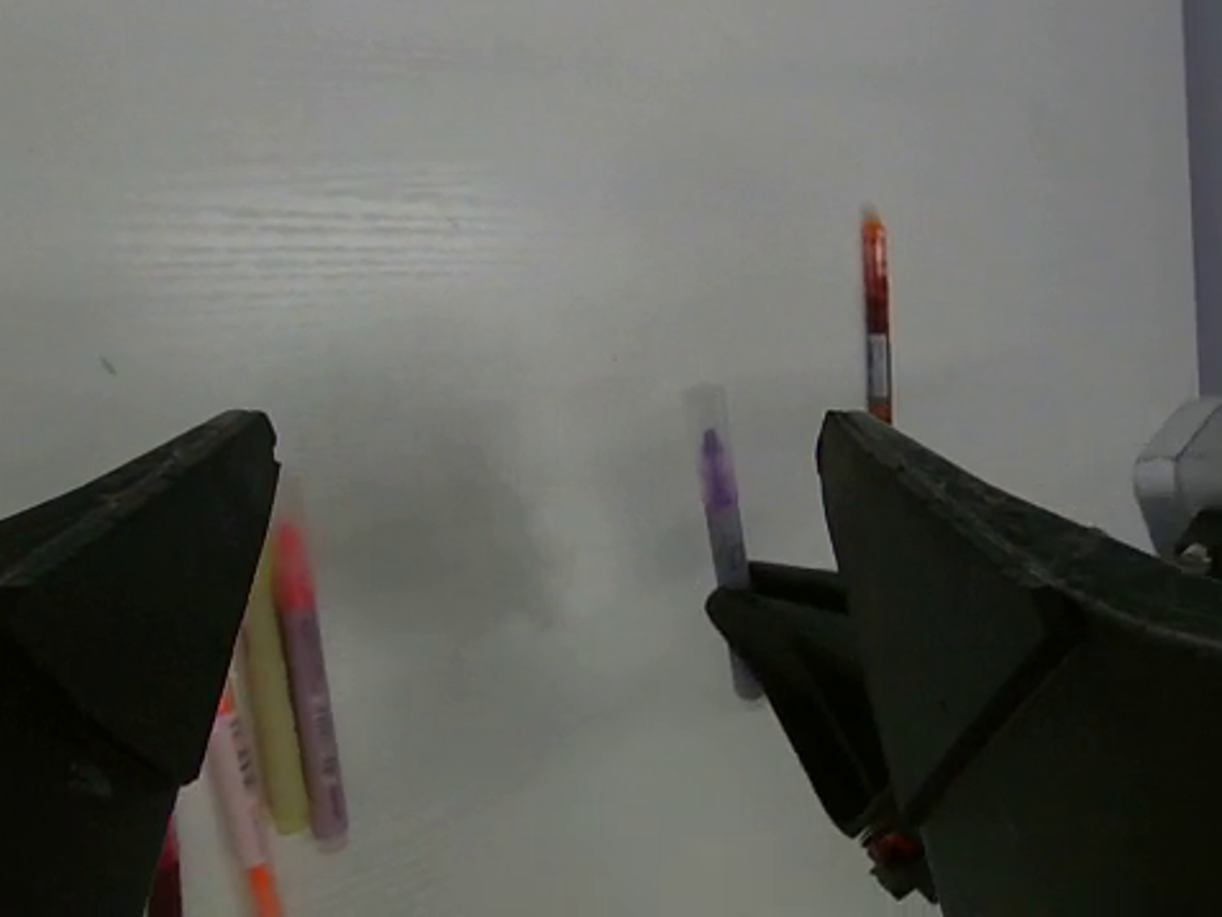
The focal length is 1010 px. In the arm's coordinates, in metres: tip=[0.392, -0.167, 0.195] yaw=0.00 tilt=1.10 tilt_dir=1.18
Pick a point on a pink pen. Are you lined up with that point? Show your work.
Pink pen: at (295, 582)
Going straight down, the gripper lands at: (198, 411)
Gap right in the picture ≈ 0.030 m
Gap up in the picture ≈ -0.053 m
Picture right, in the arm's axes = (cos(yaw), sin(yaw)) = (cos(0.00), sin(0.00)) = (1.000, 0.000)
Picture up, in the arm's axes = (-sin(yaw), cos(yaw)) = (0.000, 1.000)
Move = gap right · picture right + gap up · picture up = 0.030 · (1.000, 0.000) + (-0.053) · (0.000, 1.000) = (0.030, -0.053) m
New position = tip + move = (0.392, -0.167) + (0.030, -0.053) = (0.422, -0.220) m
Distance to move = √(0.030² + (-0.053)²) = 0.061 m
Lined up (within 0.02 m)? 0.061 ≥ 0.02, so no
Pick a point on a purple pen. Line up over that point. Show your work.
Purple pen: at (705, 403)
Going straight down, the gripper lands at: (198, 411)
Gap right in the picture ≈ 0.205 m
Gap up in the picture ≈ 0.000 m
Picture right, in the arm's axes = (cos(yaw), sin(yaw)) = (cos(0.00), sin(0.00)) = (1.000, 0.000)
Picture up, in the arm's axes = (-sin(yaw), cos(yaw)) = (0.000, 1.000)
Move = gap right · picture right + gap up · picture up = 0.205 · (1.000, 0.000) + 0.000 · (0.000, 1.000) = (0.205, 0.000) m
New position = tip + move = (0.392, -0.167) + (0.205, 0.000) = (0.597, -0.167) m
Distance to move = √(0.205² + 0.000²) = 0.205 m
Lined up before moving (within 0.02 m)? 0.205 ≥ 0.02, so no
